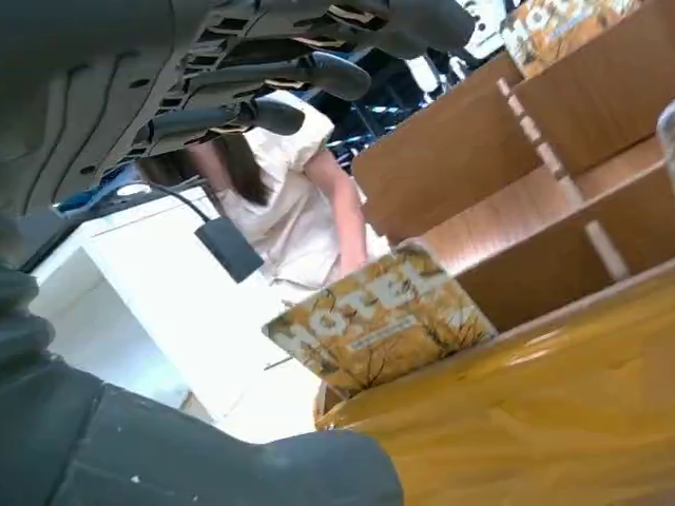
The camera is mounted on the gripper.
Prompt: closest to cam between the surface at (582, 337) and the surface at (441, 458)? Reply in plain English.
Response: The surface at (582, 337) is closest.

Prompt: Estimate depth: the surface at (303, 270). (in m) Reply in plain English.
Response: Approximately 0.840 m.

Prompt: What distance is the surface at (407, 373) from the camera at? (in m) Reply in plain English.
Response: Roughly 0.136 m from the viewpoint.

Prompt: For this image, determine the depth of the surface at (508, 449). (in m) Reply in plain English.
Response: Roughly 0.126 m.

Prompt: Calculate the distance from the surface at (407, 373) to the surface at (556, 439). (in m) Reply in plain English.
Response: Roughly 0.044 m in a straight line.

